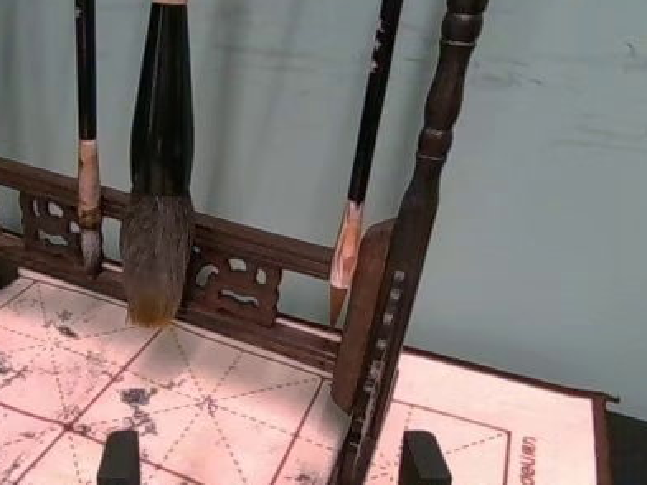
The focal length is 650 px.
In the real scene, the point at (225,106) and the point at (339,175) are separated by 8 cm, point to point.
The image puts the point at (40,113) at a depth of 41 cm.
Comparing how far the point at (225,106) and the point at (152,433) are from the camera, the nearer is the point at (152,433).
